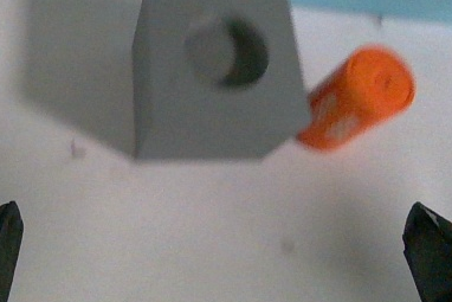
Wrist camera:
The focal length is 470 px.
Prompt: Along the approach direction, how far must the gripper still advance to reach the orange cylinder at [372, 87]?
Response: 17 centimetres

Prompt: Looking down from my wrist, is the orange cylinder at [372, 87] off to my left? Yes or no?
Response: no

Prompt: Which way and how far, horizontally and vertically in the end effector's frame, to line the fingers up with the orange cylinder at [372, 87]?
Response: 12 centimetres right, 6 centimetres down

